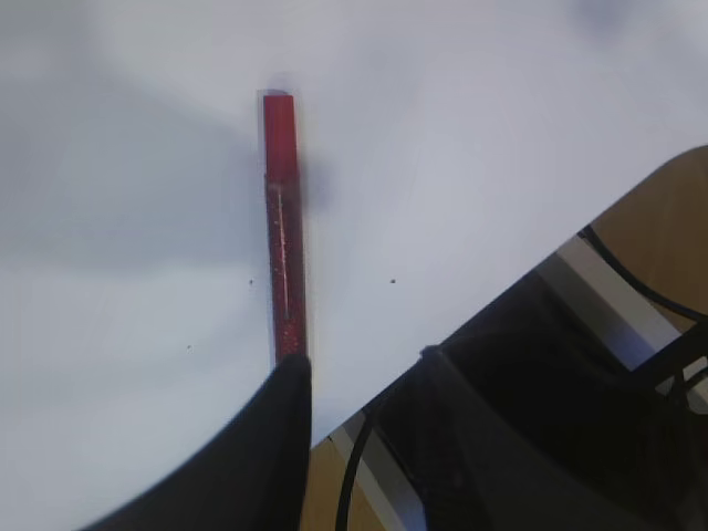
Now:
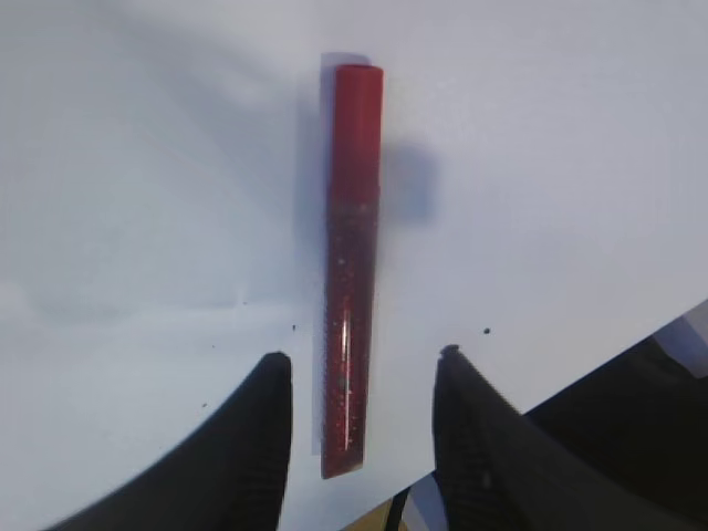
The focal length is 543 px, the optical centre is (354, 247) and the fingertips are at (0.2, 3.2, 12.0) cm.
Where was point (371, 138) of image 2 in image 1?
[288, 140]
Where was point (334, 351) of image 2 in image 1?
[278, 290]
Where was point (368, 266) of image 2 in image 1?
[297, 226]
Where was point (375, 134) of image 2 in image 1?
[291, 137]
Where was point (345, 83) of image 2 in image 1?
[269, 104]
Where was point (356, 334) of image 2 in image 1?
[292, 274]
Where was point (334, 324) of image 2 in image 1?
[276, 270]
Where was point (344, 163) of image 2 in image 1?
[272, 157]
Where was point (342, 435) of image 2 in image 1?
[289, 356]
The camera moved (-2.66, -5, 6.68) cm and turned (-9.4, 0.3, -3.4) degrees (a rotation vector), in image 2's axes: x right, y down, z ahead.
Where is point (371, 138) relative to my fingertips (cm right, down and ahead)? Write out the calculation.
In image 1: (288, 140)
Lens distortion: small
With the camera's turn undone = (288, 140) rotated by (9.4, -0.3, 3.4) degrees = (291, 39)
Disparity in y = 39 - 138 = -99 px
Pixels from centre = 39 - 247 = -208 px
Depth = (focal length × move down - pixels from centre × move ahead) / disparity = (543 × (-5) - (-208) × 6.68) / (-99) = (-2715 - (-1389.44)) / (-99) = -1325.56 / (-99) = 13.4 cm
Right of the camera = (x - centre x) × depth / focal length = (371 - 354) × 13.4 / 543 = 0.4 cm
Down from the camera = (y - centre y) × depth / focal length = (138 - 247) × 13.4 / 543 = -2.7 cm
From the fingertips = (right, down, depth) - fingertips = (0.4, -2.7, 13.4) - (0.2, 3.2, 12.0) = (0.2, -5.9, 1.4) cm
Would the fingertips close on that exact spot? no
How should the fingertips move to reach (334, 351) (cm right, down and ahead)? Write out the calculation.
In image 1: (278, 290)
Lens distortion: small
With the camera's turn undone = (278, 290) rotated by (9.4, -0.3, 3.4) degrees = (275, 196)
Disparity in y = 196 - 351 = -155 px
Pixels from centre = 196 - 247 = -51 px
Depth = (focal length × move down - pixels from centre × move ahead) / disparity = (543 × (-5) - (-51) × 6.68) / (-155) = (-2715 - (-340.68)) / (-155) = -2374.32 / (-155) = 15.3 cm
Right of the camera = (x - centre x) × depth / focal length = (334 - 354) × 15.3 / 543 = -0.6 cm
Down from the camera = (y - centre y) × depth / focal length = (351 - 247) × 15.3 / 543 = 2.9 cm
From the fingertips = (right, down, depth) - fingertips = (-0.6, 2.9, 15.3) - (0.2, 3.2, 12.0) = (-0.8, -0.3, 3.3) cm
Would the fingertips close on that exact spot? no
